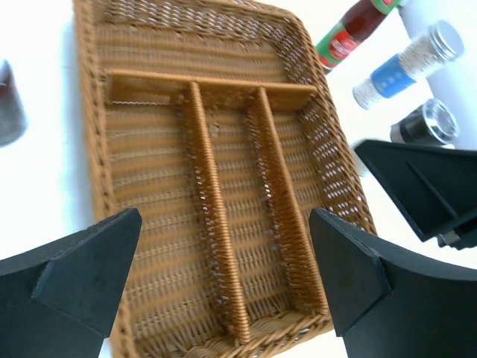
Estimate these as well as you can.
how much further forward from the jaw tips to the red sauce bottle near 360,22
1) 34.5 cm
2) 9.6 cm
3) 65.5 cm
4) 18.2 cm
1

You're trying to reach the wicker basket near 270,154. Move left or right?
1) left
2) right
2

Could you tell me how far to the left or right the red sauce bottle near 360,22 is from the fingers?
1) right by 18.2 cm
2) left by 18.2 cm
1

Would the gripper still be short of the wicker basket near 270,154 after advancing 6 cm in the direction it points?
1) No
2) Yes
2

